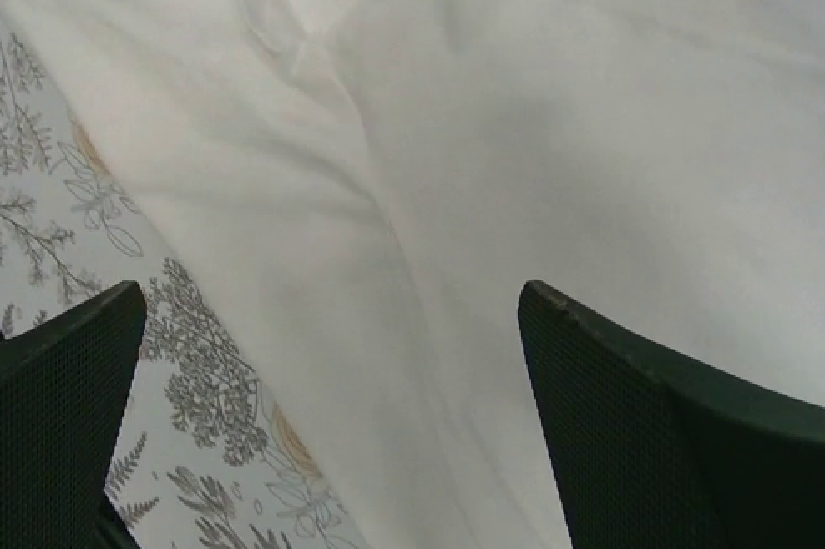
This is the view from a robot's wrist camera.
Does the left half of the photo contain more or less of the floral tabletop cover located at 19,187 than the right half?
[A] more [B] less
[A]
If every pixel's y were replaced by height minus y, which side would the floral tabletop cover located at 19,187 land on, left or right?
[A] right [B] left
[B]
